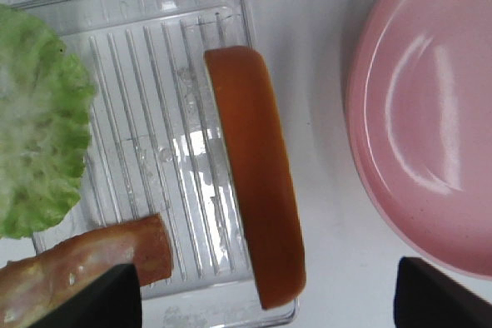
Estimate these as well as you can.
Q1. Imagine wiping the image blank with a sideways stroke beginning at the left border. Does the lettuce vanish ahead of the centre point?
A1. yes

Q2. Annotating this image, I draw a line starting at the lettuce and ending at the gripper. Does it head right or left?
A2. right

